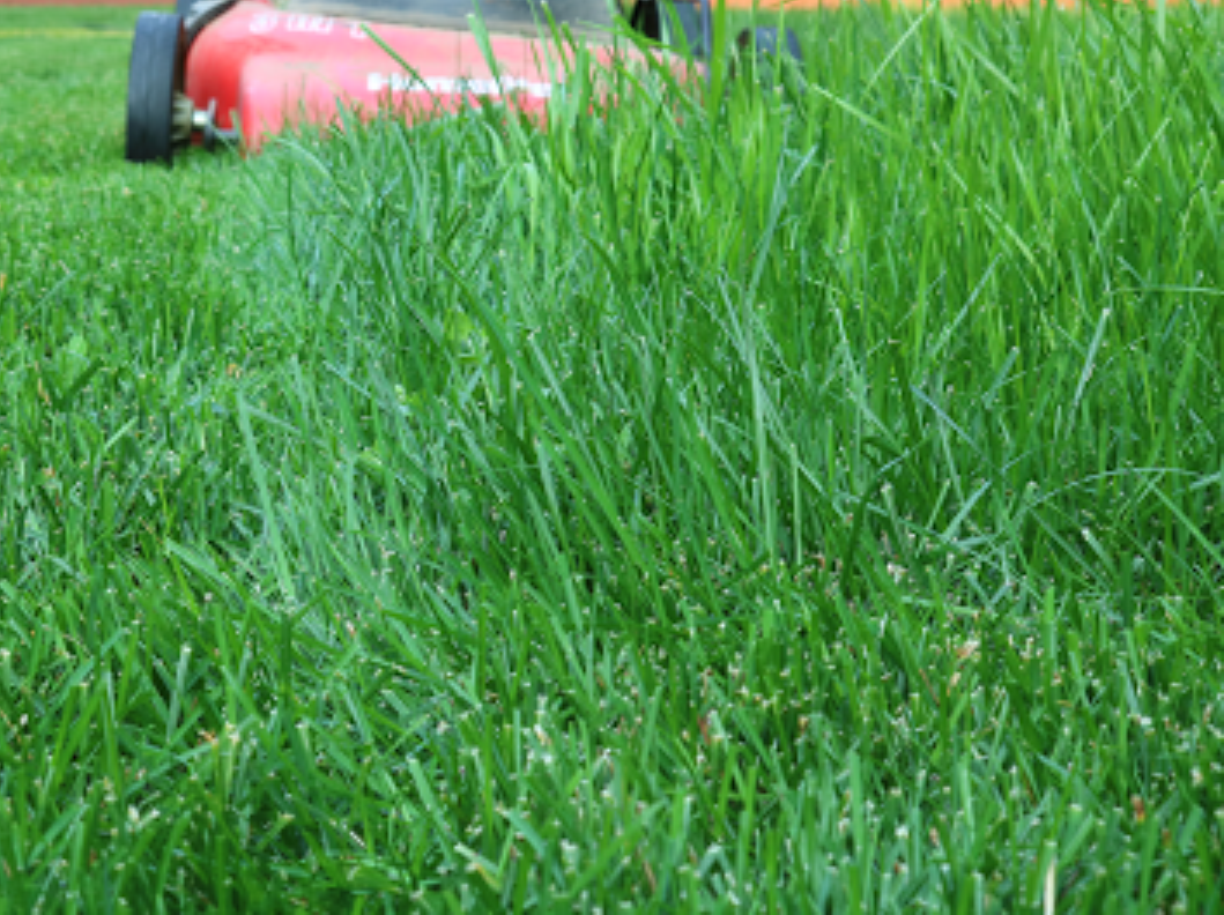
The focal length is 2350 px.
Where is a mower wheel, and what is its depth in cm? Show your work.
Position in the image: (154, 84)
Opposite edges: (147, 161), (161, 15)
Apparent size = √((161 − 147)² + (161 − 15)²) = 147 px
Physical size ≈ 16.1 cm
Distance from the camera = focal length × physical size ÷ apparent size = 2350 × 16.1 ÷ 147 = 257.4 cm
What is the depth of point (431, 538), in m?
1.537
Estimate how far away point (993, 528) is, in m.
1.512
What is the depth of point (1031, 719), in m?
1.401
